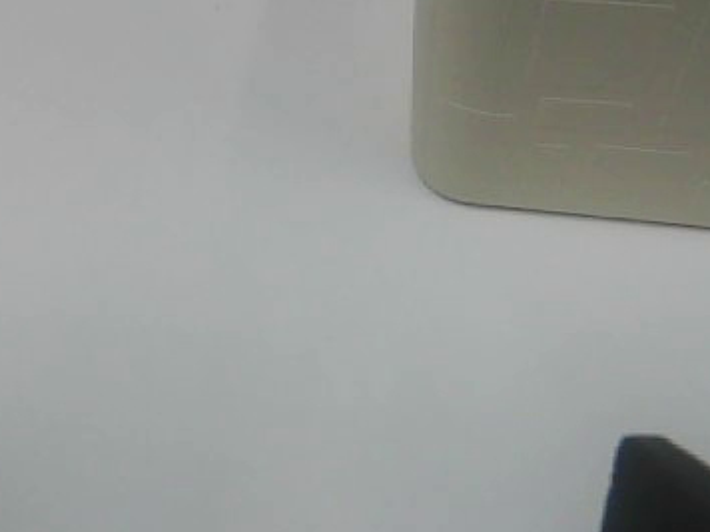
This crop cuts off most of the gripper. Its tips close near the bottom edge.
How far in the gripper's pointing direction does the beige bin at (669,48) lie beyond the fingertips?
26.6 centimetres
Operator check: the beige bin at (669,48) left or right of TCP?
right
